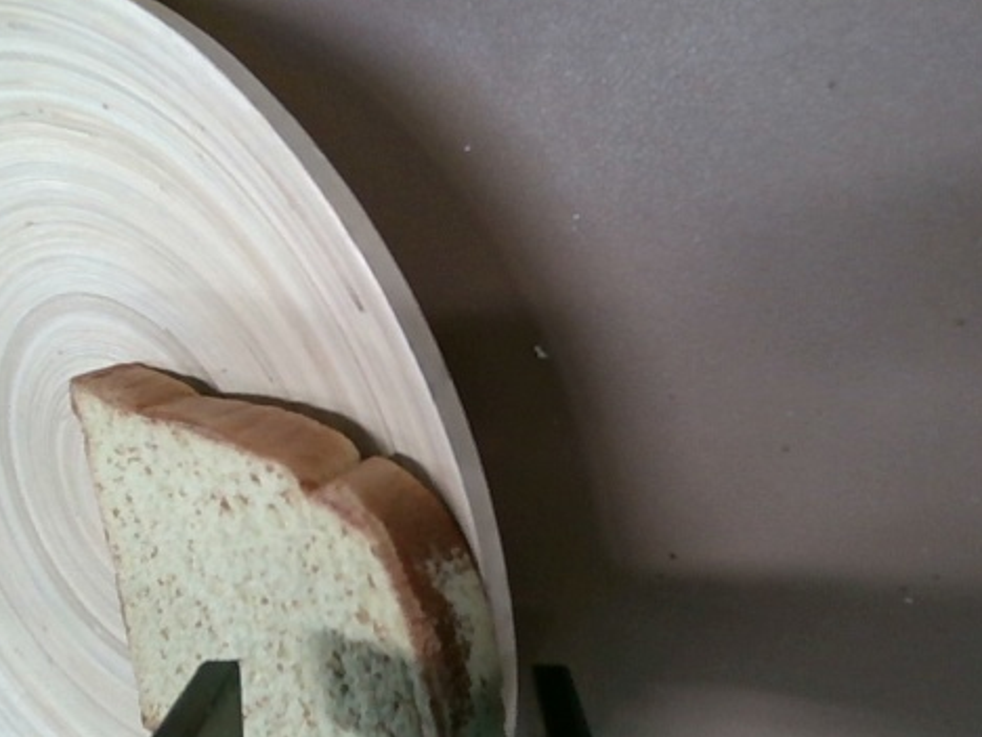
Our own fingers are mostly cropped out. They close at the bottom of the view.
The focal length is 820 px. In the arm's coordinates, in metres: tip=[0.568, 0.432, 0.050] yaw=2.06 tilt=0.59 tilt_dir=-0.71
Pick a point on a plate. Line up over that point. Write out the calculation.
Plate: at (32, 185)
Where the gripper would land: (389, 704)
Offset right in the picture ≈ -0.146 m
Offset up in the picture ≈ 0.098 m
Picture right, in the arm's axes = (cos(yaw), sin(yaw)) = (cos(2.06), sin(2.06)) = (-0.470, 0.883)
Picture up, in the arm's axes = (-sin(yaw), cos(yaw)) = (-0.883, -0.470)
Move = offset right × picture right + offset up × picture up = -0.146 × (-0.470, 0.883) + 0.098 × (-0.883, -0.470) = (-0.018, -0.175) m
Goal = tip + move = (0.568, 0.432) + (-0.018, -0.175) = (0.550, 0.257) m
Distance to move = √((-0.018)² + (-0.175)²) = 0.176 m
Lined up before the move (within 0.02 m)? 0.176 ≥ 0.02, so no
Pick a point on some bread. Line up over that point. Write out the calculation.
Bread: at (294, 557)
Where the gripper would land: (389, 704)
Offset right in the picture ≈ -0.025 m
Offset up in the picture ≈ 0.026 m
Picture right, in the arm's axes = (cos(yaw), sin(yaw)) = (cos(2.06), sin(2.06)) = (-0.470, 0.883)
Picture up, in the arm's axes = (-sin(yaw), cos(yaw)) = (-0.883, -0.470)
Move = offset right × picture right + offset up × picture up = -0.025 × (-0.470, 0.883) + 0.026 × (-0.883, -0.470) = (-0.011, -0.034) m
Goal = tip + move = (0.568, 0.432) + (-0.011, -0.034) = (0.557, 0.398) m
Distance to move = √((-0.011)² + (-0.034)²) = 0.036 m
Lined up before the move (within 0.02 m)? 0.036 ≥ 0.02, so no
